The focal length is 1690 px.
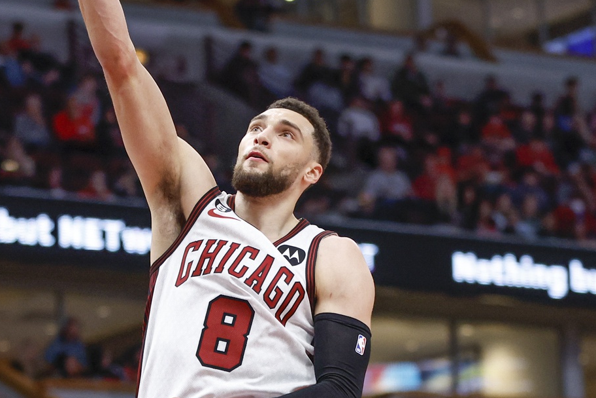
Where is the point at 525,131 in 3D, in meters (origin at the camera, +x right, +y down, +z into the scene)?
(3.00, -0.89, 22.45)

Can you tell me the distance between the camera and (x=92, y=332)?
2212cm

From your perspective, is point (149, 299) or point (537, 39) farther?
point (537, 39)

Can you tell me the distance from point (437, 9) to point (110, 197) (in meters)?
10.6

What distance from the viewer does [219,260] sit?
15.3ft

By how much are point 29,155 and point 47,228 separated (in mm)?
905

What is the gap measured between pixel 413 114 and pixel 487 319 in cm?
402

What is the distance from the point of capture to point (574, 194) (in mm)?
21700

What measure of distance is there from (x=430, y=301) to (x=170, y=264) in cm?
1857

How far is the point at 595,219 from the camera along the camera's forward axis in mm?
21477

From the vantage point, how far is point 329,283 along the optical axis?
4654 mm

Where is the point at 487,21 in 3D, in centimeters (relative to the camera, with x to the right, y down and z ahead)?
(308, -286, 2761)

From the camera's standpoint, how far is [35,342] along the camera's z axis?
21668mm

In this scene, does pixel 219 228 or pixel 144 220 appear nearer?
pixel 219 228

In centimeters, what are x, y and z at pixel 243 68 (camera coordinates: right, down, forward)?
(-68, -162, 2117)

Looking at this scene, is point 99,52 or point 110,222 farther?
point 110,222

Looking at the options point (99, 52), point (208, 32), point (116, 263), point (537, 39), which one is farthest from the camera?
point (537, 39)

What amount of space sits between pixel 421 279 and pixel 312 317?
592 inches

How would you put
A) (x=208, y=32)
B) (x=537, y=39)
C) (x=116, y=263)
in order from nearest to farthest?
(x=116, y=263) < (x=208, y=32) < (x=537, y=39)

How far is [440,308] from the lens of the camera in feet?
78.0

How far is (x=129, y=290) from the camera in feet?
71.2

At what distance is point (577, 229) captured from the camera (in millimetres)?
21093

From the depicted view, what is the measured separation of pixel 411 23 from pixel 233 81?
6238 mm
